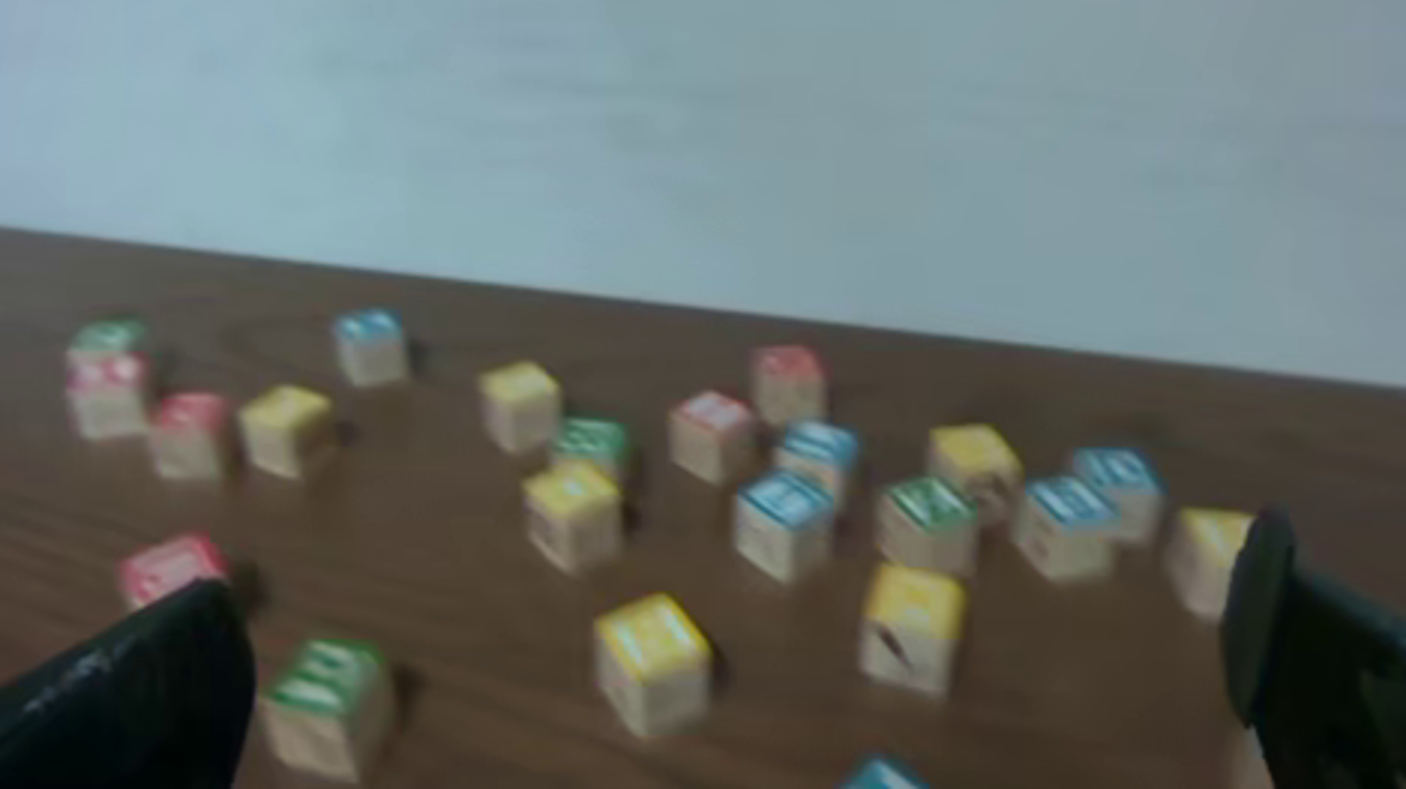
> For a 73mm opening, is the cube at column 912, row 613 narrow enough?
Yes
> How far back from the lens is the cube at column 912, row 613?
358mm
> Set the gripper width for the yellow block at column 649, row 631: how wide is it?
30mm
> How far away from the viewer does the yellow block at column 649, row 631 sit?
348mm
